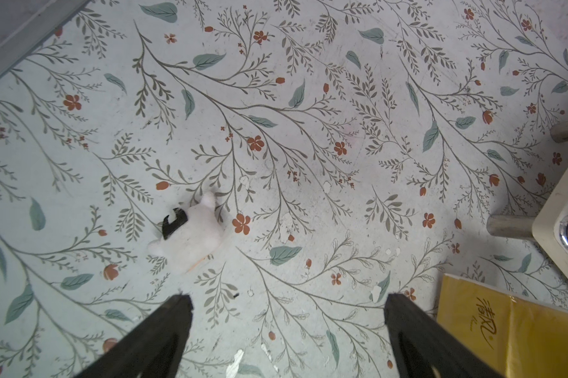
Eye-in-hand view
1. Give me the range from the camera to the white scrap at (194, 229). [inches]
6.9
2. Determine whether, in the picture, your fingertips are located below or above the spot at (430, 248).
below
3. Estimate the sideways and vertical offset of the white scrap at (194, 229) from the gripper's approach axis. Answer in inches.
left 3.2, down 0.8
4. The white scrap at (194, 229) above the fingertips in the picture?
yes
